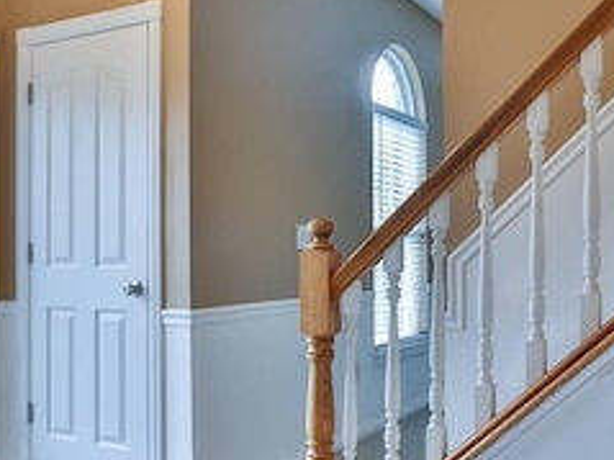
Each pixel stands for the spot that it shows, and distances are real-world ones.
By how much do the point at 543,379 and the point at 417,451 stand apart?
88.9 inches

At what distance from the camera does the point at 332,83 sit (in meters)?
4.07

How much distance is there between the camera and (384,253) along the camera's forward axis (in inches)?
78.7

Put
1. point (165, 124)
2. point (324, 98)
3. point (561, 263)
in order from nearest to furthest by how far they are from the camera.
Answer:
point (561, 263)
point (165, 124)
point (324, 98)

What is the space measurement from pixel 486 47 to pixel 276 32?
1088mm

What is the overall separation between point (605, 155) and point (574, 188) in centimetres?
13

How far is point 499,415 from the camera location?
1.81 meters

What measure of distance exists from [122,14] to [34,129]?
0.66m

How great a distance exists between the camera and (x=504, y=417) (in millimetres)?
1779

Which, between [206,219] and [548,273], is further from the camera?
[206,219]

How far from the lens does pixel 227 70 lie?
10.7 ft

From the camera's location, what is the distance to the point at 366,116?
440cm

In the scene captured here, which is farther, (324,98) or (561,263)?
(324,98)

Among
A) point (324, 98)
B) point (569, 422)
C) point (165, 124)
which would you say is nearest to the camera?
point (569, 422)

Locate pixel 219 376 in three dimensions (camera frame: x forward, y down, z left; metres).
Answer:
(3.16, 0.61, 0.36)

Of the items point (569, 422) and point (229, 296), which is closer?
point (569, 422)

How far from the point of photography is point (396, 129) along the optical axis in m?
4.98

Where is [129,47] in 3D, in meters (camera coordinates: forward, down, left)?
(3.15, -0.74, 0.72)

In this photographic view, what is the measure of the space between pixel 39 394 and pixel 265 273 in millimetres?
1123

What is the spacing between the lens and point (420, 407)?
4838mm

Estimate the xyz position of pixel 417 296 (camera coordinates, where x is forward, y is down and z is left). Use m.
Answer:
(5.06, 0.44, -0.72)

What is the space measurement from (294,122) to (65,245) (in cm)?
121

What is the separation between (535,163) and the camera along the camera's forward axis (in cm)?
183
